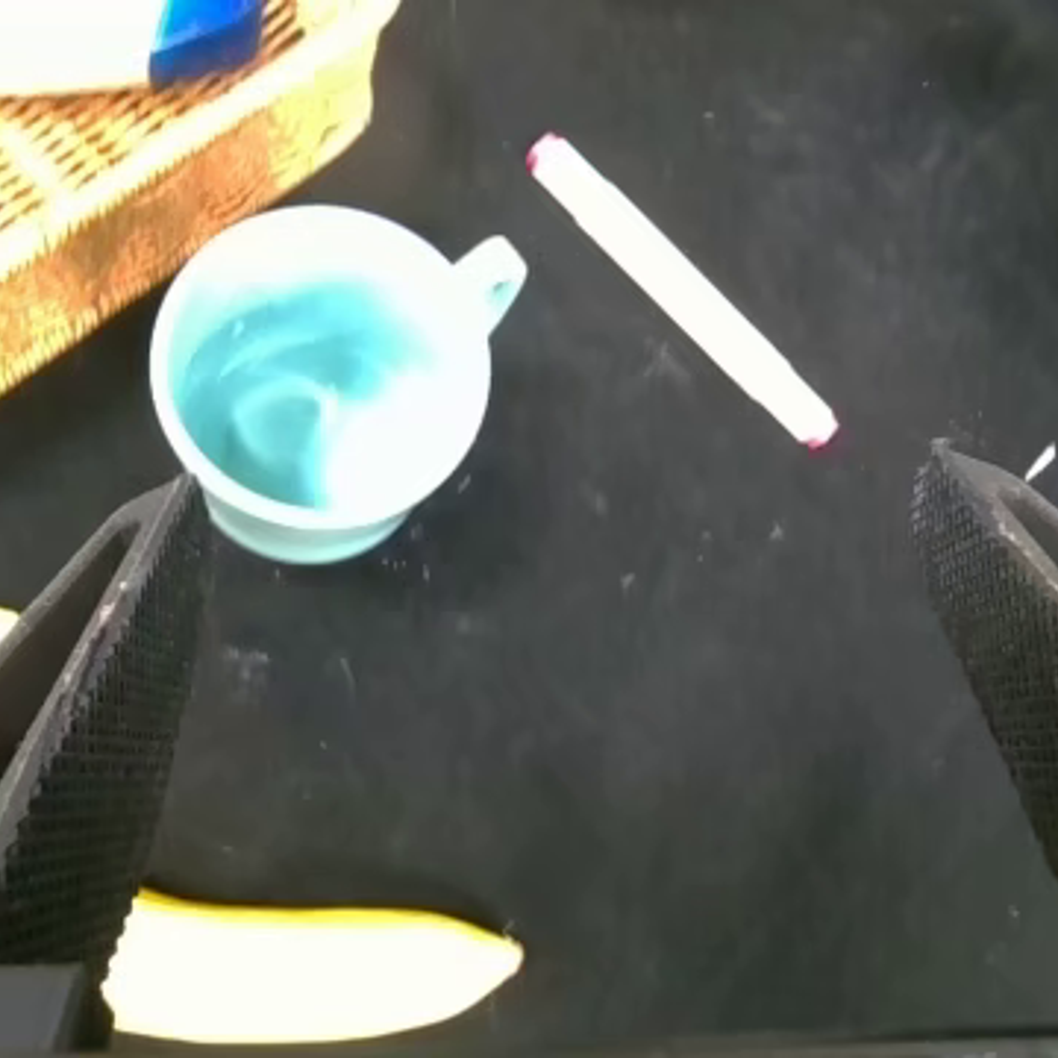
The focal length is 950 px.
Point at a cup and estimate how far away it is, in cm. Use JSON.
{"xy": [321, 383], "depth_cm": 31.0}
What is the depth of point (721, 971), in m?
0.31
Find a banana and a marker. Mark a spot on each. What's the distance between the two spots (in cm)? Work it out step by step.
Banana: pixel (310, 971), depth ≈ 25.8 cm
Marker: pixel (680, 289), depth ≈ 35.9 cm
Difference across the image ≈ 24.4 cm
Depth difference = 35.9 - 25.8 = 10.1 cm
Total distance = √(difference across the image² + depth difference²) = √(24.4² + 10.1²) = 26.4 cm
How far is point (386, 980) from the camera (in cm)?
26.3
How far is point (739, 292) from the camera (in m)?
0.37
